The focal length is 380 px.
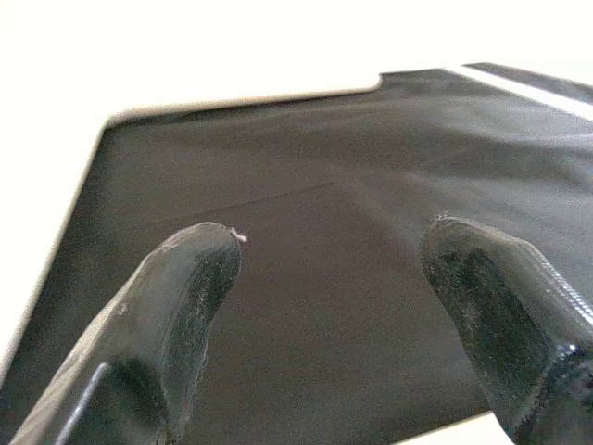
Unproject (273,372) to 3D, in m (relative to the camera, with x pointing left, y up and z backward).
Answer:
(0.014, -0.077, -0.193)

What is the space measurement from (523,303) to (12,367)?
23.6 cm

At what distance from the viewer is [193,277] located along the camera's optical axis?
0.072 metres

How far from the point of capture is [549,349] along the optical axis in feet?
0.194

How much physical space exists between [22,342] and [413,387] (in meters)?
0.213

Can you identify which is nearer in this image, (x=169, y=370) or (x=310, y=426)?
(x=169, y=370)

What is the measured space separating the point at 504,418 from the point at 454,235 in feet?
0.118

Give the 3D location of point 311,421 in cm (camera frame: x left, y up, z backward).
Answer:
(-0.5, -9.3, -17.4)

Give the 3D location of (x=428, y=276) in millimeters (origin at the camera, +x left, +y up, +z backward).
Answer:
(-33, -14, -97)

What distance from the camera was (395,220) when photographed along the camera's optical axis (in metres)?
0.322

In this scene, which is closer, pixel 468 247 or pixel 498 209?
pixel 468 247

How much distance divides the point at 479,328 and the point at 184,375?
58 millimetres

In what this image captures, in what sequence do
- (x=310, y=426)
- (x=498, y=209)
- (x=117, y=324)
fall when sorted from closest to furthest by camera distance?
1. (x=117, y=324)
2. (x=310, y=426)
3. (x=498, y=209)

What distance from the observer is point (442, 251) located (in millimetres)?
88

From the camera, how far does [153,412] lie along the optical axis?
0.201 feet

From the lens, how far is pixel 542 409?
0.061m

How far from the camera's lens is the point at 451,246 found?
0.084 m

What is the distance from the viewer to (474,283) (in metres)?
0.078

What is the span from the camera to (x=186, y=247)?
3.05 inches

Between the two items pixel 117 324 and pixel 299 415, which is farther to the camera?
pixel 299 415

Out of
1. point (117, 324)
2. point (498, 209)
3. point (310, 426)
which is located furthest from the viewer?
point (498, 209)
